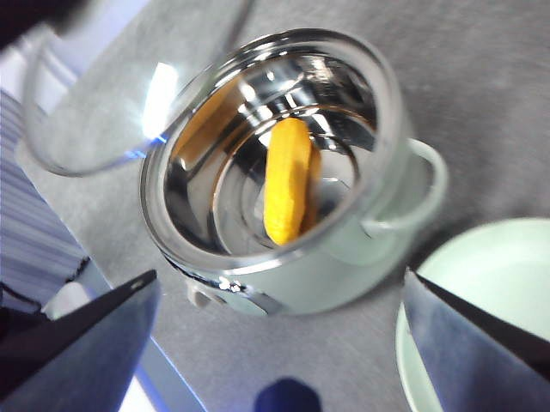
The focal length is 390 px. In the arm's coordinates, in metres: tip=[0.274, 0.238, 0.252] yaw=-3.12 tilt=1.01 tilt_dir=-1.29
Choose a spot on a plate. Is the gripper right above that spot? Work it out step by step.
Plate: at (481, 284)
Where the gripper would land: (388, 387)
Gap right in the picture ~ 0.090 m
Gap up in the picture ~ 0.072 m
Picture right, in the arm's axes = (cos(yaw), sin(yaw)) = (cos(-3.12), sin(-3.12)) = (-1.000, -0.022)
Picture up, in the arm's axes = (-sin(yaw), cos(yaw)) = (0.022, -1.000)
Move = gap right * picture right + gap up * picture up = 0.090 * (-1.000, -0.022) + 0.072 * (0.022, -1.000) = (-0.088, -0.074) m
New position = tip + move = (0.274, 0.238) + (-0.088, -0.074) = (0.186, 0.164) m
Distance to move = sqrt((-0.088)**2 + (-0.074)**2) = 0.115 m
Lined up (within 0.02 m)? 0.115 >= 0.02, so no
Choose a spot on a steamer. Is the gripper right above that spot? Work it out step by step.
Steamer: at (335, 272)
Where the gripper would land: (388, 387)
Gap right in the picture ~ -0.016 m
Gap up in the picture ~ 0.067 m
Picture right, in the arm's axes = (cos(yaw), sin(yaw)) = (cos(-3.12), sin(-3.12)) = (-1.000, -0.022)
Picture up, in the arm's axes = (-sin(yaw), cos(yaw)) = (0.022, -1.000)
Move = gap right * picture right + gap up * picture up = -0.016 * (-1.000, -0.022) + 0.067 * (0.022, -1.000) = (0.017, -0.067) m
New position = tip + move = (0.274, 0.238) + (0.017, -0.067) = (0.291, 0.171) m
Distance to move = sqrt(0.017**2 + (-0.067)**2) = 0.069 m
Lined up (within 0.02 m)? 0.069 >= 0.02, so no
